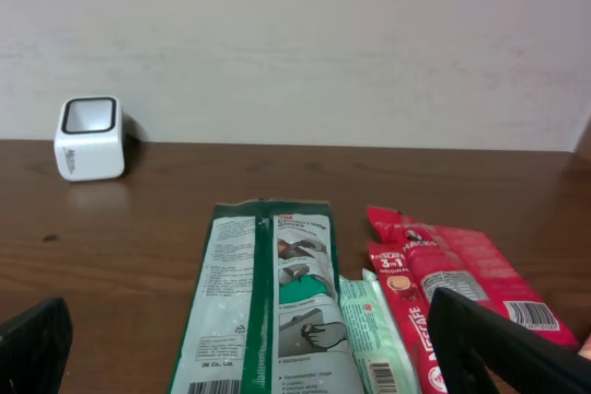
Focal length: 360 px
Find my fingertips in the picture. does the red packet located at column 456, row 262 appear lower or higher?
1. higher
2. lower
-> 1.
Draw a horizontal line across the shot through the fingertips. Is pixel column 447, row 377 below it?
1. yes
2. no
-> 1.
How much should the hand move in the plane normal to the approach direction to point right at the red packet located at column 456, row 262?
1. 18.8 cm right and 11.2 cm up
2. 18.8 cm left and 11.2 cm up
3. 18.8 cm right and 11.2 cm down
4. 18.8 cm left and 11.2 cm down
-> 3.
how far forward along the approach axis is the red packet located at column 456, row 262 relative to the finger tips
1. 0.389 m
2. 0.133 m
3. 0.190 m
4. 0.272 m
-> 3.
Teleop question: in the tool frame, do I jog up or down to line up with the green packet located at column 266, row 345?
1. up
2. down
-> 2.
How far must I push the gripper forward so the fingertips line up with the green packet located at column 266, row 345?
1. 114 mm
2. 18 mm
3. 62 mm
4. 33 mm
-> 1.
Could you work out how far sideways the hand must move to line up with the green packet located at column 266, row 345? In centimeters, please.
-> 1.6 cm right
